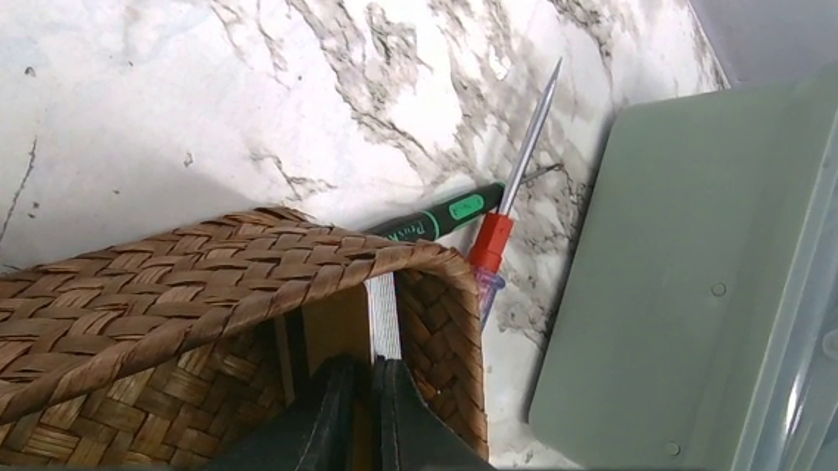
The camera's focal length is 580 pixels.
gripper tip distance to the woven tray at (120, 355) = 6.3 centimetres
